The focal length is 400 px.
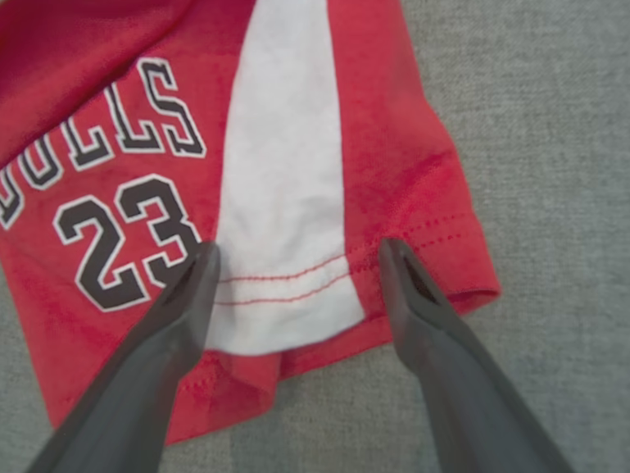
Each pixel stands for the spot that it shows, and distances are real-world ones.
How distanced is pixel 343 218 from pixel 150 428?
58 millimetres

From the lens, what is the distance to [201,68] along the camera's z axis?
0.344 ft

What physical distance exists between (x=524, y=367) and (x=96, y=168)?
4.34 inches

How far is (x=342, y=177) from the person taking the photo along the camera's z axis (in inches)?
3.66

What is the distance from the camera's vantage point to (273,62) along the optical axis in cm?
9.4

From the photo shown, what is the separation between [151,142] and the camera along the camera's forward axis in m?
0.098

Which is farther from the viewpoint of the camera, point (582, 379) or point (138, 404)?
point (582, 379)

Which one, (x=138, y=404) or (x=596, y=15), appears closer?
(x=138, y=404)

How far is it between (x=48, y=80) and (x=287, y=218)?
0.068m

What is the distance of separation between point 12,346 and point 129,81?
99 millimetres

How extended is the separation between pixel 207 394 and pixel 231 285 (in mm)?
31

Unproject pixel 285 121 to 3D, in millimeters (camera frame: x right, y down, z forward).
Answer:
(-7, -27, 94)

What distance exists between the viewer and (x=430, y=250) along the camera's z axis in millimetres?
94

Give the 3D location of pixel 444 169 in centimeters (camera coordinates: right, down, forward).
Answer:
(3.0, -1.6, 9.7)

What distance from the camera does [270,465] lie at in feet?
0.338

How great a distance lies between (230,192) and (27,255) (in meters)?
0.063

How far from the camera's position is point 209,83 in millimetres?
105

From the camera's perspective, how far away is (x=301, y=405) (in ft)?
0.334

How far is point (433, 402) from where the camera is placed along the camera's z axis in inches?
2.97

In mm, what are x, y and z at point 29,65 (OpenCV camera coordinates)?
(-70, -42, 91)
